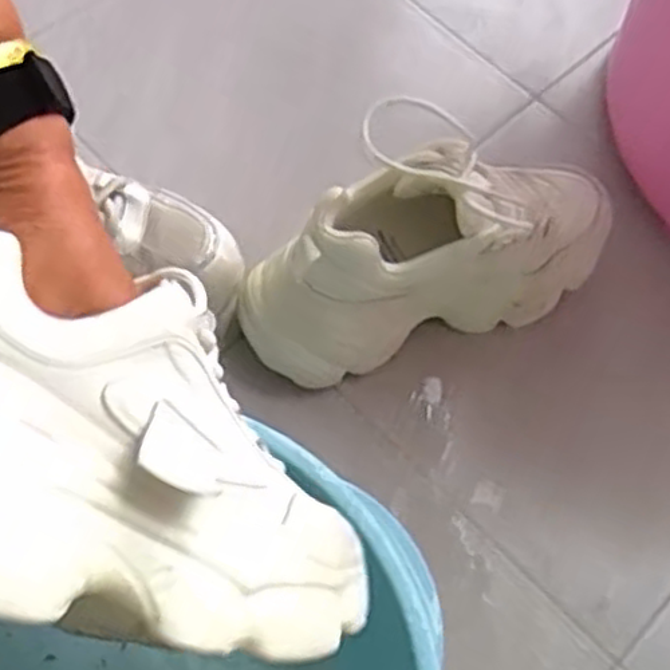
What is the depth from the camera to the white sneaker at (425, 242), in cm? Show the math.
Edges: (453, 116), (267, 368)
Real size across the line of sight ≈ 19.6 cm
Apparent size = √((453 − 267)² + (368 − 116)²) = 313 px
Focal length ≈ 880 px
Distance from the camera = focal length × real size ÷ apparent size = 880 × 19.6 ÷ 313 = 55.1 cm
